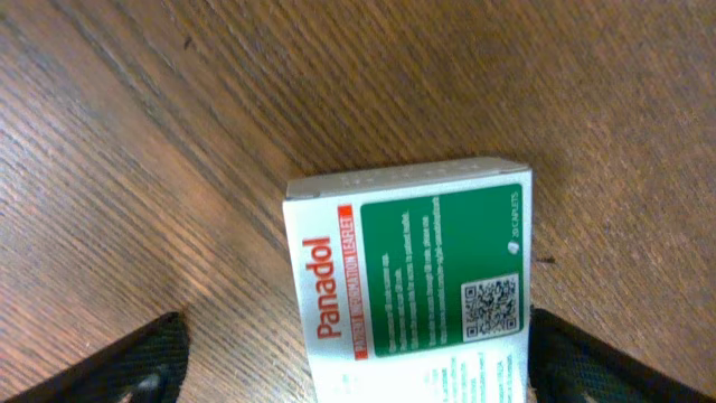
> Need to align with the box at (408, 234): what's my horizontal and vertical correction?
[a] right 1.1 centimeters and down 3.5 centimeters
[b] right 1.1 centimeters and up 3.5 centimeters
b
> How far from the camera would you say the box is?
[a] 3.5 centimeters
[b] 7.1 centimeters
b
